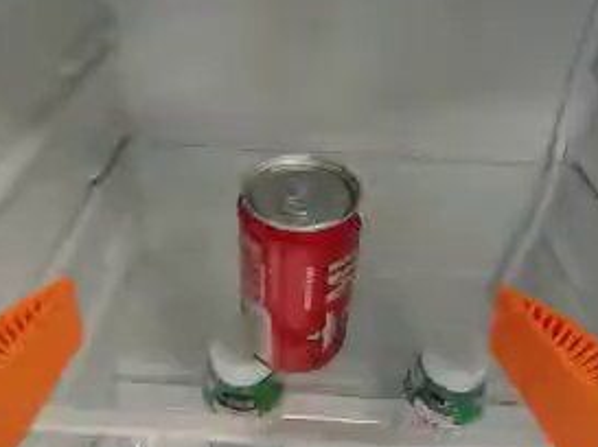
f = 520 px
[request] Roughly how long would you say the red can is? (Unit: inches) Digits only.
[reply] 4.4
[request] how wide is the red can, more than 5 inches? Return a boolean.
[reply] False
